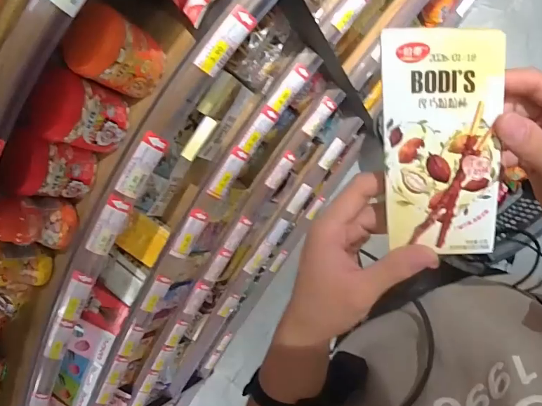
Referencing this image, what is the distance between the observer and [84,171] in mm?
570

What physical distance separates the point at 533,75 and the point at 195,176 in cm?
65.6

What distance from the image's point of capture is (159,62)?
533 millimetres

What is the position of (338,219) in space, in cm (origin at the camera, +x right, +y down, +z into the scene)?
(4.6, 1.1, 29.3)

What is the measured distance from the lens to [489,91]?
0.706 feet

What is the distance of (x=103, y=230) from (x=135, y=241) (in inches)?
8.16

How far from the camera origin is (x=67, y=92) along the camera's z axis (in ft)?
1.50

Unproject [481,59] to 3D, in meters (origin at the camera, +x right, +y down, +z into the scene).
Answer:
(0.114, -0.080, 0.209)

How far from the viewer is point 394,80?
0.754 ft

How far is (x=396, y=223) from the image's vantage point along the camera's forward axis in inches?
10.72

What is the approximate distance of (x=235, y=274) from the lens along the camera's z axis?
1.31 m

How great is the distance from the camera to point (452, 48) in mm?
212

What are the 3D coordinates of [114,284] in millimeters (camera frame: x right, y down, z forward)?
(-325, 164, 825)

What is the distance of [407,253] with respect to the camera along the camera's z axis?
0.27 meters
